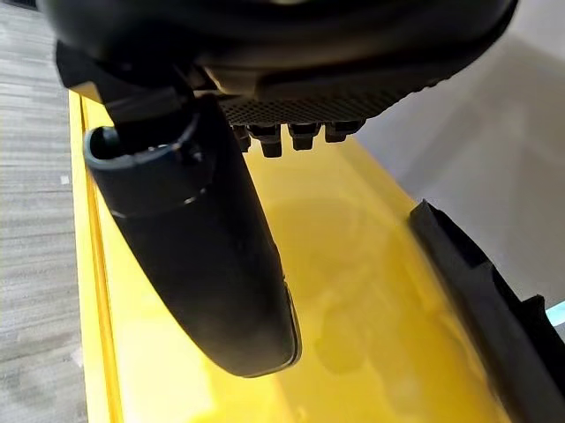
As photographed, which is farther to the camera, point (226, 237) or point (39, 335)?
point (39, 335)

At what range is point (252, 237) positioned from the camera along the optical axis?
7.6 cm

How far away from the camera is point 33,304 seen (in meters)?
0.669

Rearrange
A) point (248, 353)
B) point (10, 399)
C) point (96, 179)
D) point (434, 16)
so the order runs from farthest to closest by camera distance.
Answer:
point (10, 399)
point (248, 353)
point (96, 179)
point (434, 16)

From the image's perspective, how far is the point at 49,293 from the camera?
0.703 m

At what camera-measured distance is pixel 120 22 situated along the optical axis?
0.042m

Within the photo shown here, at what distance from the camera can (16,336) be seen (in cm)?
60.5

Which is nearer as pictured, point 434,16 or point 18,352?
point 434,16

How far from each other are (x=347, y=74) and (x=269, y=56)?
1.6 cm

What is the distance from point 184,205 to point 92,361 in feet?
0.608

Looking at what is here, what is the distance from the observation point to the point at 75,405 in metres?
0.547

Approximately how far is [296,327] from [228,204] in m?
0.064

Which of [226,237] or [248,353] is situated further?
[248,353]

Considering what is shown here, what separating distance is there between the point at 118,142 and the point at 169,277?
38mm

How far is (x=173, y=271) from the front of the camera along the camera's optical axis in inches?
2.95

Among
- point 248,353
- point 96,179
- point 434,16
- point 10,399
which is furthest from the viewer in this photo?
point 10,399

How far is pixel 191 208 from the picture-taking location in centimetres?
6.4

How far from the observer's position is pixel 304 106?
71 millimetres

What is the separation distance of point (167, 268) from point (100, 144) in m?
0.035

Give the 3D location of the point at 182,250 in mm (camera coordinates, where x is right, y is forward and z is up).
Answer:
(-27, 71, -8)

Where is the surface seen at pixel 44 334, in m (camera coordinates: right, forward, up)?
(-0.565, 0.627, -0.275)

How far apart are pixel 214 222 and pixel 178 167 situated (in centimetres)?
1.6

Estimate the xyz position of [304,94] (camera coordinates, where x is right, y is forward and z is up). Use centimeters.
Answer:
(0.5, 6.3, 2.9)
